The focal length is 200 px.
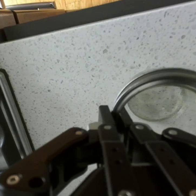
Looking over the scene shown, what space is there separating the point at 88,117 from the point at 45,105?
0.06 metres

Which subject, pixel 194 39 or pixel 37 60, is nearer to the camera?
pixel 194 39

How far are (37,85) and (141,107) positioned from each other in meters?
0.13

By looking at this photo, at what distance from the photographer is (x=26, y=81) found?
0.25 m

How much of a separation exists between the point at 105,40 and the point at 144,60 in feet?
0.15

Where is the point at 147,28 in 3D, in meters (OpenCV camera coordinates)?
(0.050, -0.071, 0.213)

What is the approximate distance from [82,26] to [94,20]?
3.4 centimetres

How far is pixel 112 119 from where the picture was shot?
0.14m

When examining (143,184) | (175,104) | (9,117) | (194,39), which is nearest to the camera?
(143,184)

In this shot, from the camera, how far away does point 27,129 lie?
0.29 m

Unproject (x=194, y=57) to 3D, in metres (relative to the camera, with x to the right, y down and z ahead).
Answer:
(0.099, -0.042, 0.220)

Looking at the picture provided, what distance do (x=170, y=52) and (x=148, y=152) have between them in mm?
150

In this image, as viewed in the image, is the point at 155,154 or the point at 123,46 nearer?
the point at 155,154

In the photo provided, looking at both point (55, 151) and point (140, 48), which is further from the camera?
point (140, 48)

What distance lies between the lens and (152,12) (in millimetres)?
207

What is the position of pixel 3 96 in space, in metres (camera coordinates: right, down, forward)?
(-0.126, -0.002, 0.253)

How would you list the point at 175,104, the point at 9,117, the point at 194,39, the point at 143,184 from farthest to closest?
the point at 9,117 → the point at 175,104 → the point at 194,39 → the point at 143,184

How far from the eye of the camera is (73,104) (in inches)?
10.25

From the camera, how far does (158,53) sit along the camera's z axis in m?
0.22

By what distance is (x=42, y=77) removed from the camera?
0.818ft

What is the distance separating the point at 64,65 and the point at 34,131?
0.373ft

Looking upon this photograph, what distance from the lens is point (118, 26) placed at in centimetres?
21.5

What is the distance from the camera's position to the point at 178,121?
0.809 feet
